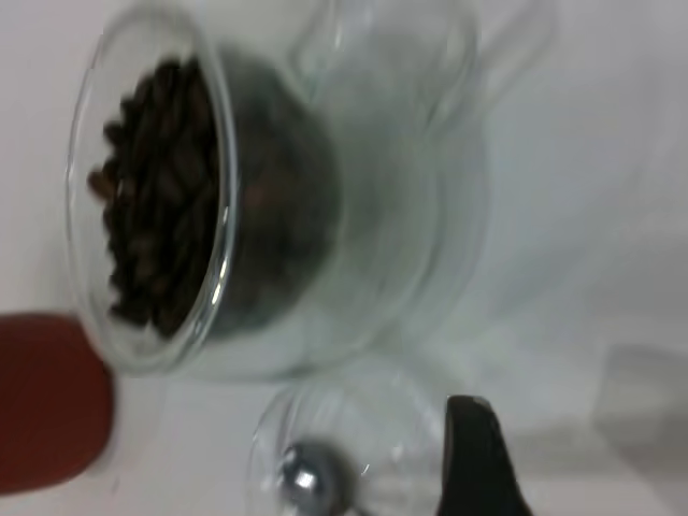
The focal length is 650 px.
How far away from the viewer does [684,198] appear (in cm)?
15.0

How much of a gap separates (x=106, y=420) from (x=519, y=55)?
0.269 meters

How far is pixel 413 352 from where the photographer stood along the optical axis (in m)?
0.206

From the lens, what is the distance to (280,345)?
251 millimetres

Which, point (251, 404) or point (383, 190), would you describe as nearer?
point (383, 190)

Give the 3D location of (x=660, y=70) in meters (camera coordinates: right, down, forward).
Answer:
(0.075, -0.045, 0.153)

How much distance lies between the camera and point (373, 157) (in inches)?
8.18

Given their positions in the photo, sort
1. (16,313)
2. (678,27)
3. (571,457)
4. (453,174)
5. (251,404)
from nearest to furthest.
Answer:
(678,27)
(571,457)
(453,174)
(251,404)
(16,313)

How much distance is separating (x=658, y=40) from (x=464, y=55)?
54 millimetres

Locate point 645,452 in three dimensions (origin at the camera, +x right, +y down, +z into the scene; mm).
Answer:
(73, 45, 157)

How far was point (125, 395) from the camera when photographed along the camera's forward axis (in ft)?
1.106

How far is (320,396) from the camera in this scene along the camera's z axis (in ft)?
0.773

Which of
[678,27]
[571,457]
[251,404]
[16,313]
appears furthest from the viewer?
[16,313]

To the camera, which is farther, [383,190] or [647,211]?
[383,190]

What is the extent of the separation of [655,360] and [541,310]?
0.030 meters

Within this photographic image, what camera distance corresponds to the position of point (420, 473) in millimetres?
204

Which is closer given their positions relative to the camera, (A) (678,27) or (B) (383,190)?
(A) (678,27)

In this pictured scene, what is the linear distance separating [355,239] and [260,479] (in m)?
0.110

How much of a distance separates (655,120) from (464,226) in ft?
0.188

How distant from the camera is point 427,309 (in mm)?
203

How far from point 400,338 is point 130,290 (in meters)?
0.084

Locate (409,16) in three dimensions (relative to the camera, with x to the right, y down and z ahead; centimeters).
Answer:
(2.1, -7.3, 19.5)

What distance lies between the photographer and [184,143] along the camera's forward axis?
171 mm
